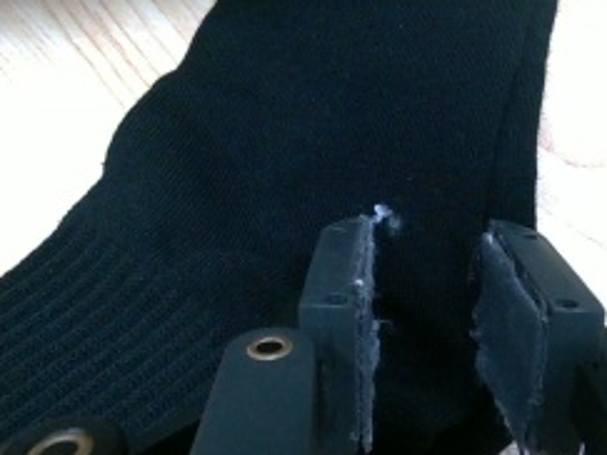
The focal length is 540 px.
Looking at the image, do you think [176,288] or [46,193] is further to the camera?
[46,193]

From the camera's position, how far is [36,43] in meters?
0.163

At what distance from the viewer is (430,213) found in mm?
106

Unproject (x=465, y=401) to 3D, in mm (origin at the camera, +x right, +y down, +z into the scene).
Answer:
(27, 29, 88)

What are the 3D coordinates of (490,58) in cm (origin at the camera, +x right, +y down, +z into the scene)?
(4.5, -4.1, 12.7)

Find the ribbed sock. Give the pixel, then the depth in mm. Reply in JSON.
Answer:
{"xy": [333, 98], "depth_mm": 130}

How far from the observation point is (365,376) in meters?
0.077

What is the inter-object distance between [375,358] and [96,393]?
0.049 metres

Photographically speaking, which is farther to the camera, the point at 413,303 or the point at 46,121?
the point at 46,121

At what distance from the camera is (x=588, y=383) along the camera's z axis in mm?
62

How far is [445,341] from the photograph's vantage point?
9.3 centimetres

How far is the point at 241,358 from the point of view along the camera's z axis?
0.068 m

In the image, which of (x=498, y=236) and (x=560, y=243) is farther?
(x=560, y=243)

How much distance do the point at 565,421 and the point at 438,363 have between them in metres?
0.027

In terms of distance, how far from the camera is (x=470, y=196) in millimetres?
106

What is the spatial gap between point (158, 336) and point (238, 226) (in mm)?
26

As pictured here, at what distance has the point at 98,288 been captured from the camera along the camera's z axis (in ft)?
0.350

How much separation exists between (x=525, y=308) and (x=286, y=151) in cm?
6.8
